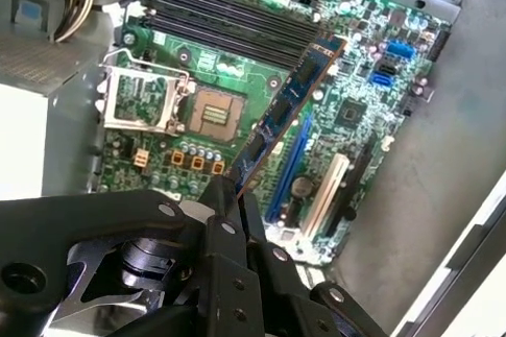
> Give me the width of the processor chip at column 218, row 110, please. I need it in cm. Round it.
4 cm
